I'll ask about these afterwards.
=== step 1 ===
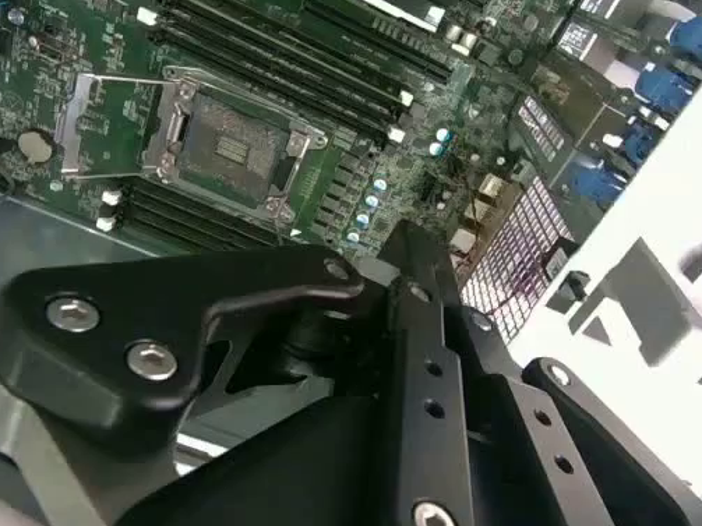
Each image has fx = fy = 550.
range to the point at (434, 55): 314 mm
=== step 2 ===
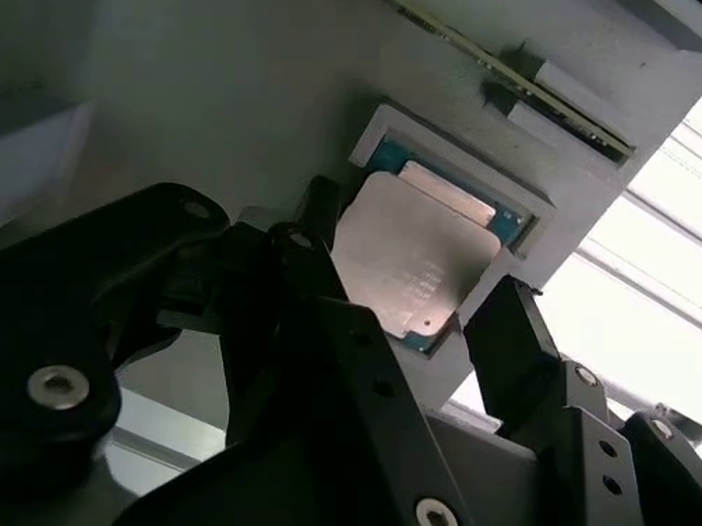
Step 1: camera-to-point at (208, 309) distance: 86 mm
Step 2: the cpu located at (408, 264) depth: 155 mm
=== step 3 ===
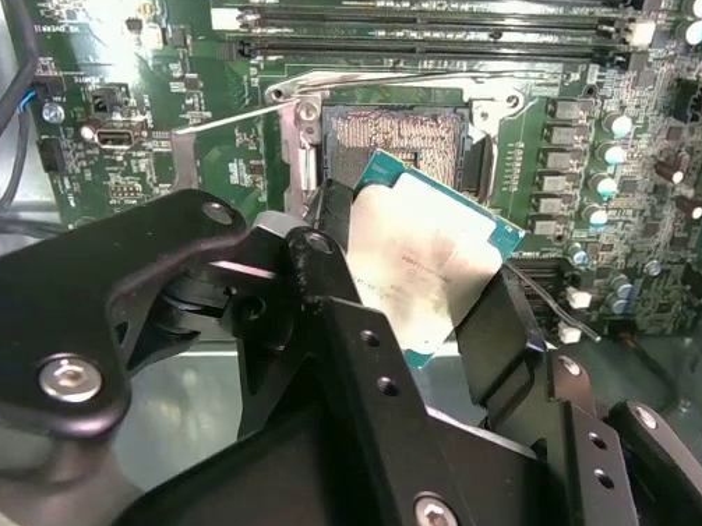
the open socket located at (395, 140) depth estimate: 229 mm
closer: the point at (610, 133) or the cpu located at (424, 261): The cpu located at (424, 261)
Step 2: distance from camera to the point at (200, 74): 151 mm
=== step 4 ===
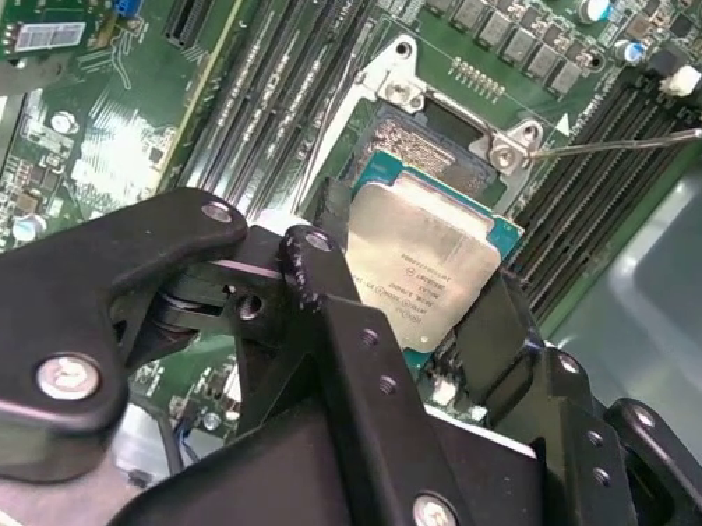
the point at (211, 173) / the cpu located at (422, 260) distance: 104 mm
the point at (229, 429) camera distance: 263 mm
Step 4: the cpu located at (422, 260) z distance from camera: 143 mm
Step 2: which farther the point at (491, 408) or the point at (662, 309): The point at (662, 309)
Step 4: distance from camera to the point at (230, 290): 105 mm
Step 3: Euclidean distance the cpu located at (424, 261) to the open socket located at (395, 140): 99 mm
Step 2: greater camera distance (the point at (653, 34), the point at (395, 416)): The point at (653, 34)
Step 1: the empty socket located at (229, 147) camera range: 349 mm
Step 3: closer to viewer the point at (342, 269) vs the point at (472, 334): The point at (342, 269)
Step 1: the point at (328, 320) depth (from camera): 112 mm
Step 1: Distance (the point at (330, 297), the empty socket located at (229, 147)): 262 mm
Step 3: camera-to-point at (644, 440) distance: 102 mm
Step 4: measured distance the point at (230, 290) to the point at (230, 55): 113 mm
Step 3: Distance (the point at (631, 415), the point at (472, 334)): 47 mm
